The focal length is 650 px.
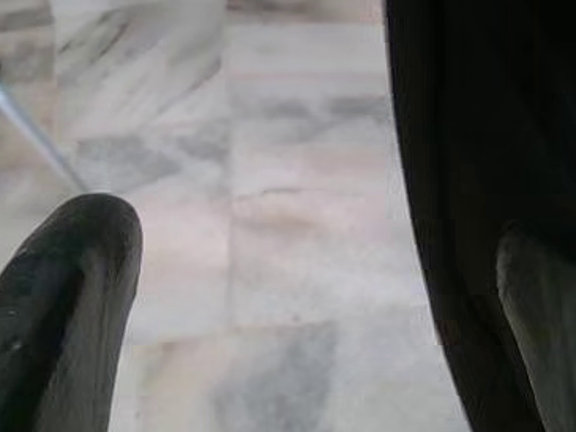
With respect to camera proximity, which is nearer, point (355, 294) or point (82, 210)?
point (82, 210)

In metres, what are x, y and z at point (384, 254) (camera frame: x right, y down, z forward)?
(0.127, 0.051, 0.860)

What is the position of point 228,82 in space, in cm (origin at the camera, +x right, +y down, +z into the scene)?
(-9.9, -21.8, 103.7)

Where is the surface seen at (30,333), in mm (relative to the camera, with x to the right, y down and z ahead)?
(-25, 12, 62)

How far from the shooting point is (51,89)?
3.663ft

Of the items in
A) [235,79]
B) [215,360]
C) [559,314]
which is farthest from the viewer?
[235,79]

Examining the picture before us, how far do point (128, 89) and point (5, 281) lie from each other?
105.9cm

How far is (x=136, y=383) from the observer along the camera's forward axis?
836 millimetres

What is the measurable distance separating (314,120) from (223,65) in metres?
0.203

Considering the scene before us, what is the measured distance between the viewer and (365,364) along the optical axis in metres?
0.809

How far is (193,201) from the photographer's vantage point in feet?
3.077

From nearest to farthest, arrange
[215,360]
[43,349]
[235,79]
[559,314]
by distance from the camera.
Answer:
[43,349] → [559,314] → [215,360] → [235,79]

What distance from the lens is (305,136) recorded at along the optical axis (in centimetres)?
96.2

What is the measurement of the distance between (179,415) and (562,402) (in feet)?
2.561

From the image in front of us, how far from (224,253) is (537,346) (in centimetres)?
81.4

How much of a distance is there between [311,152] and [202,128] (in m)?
0.182

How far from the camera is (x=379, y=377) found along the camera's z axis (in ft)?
2.623

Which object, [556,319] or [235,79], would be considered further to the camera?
[235,79]

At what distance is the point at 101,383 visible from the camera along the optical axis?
0.080 metres

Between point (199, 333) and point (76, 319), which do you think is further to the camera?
point (199, 333)

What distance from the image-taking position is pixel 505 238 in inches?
3.94

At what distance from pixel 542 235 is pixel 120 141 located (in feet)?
3.233

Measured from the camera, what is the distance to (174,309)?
0.870m
